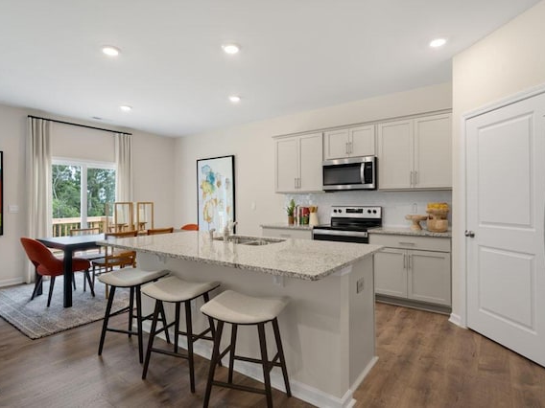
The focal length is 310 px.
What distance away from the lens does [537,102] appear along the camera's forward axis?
230 cm

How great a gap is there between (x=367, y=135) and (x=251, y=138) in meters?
2.28

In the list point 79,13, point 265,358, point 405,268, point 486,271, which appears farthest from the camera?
point 405,268

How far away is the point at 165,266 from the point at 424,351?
2291 mm

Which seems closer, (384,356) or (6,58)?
(384,356)

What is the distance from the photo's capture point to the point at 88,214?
5518 mm

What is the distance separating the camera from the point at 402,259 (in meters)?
3.53

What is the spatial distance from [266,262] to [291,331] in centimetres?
54

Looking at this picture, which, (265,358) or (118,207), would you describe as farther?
(118,207)

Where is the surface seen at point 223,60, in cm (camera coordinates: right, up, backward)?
(-50, 144, -315)

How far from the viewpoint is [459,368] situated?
2.30 m

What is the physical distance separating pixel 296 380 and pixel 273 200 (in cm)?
356

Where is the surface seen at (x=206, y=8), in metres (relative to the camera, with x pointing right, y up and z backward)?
(-0.48, 1.44, -2.30)

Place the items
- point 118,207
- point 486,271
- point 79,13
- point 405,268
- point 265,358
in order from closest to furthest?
point 265,358 → point 79,13 → point 486,271 → point 405,268 → point 118,207

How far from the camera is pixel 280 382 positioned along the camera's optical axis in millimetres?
2055

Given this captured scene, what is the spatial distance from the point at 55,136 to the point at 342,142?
14.9ft

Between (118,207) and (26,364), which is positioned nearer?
(26,364)

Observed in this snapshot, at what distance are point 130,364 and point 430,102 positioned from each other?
4.19 m

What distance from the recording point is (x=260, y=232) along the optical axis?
18.1 feet

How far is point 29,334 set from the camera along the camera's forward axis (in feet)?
9.47

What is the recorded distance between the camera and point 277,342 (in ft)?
6.19

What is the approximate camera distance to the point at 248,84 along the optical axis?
381cm

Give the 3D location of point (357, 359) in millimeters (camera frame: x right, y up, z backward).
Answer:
(574, -1053, -2121)
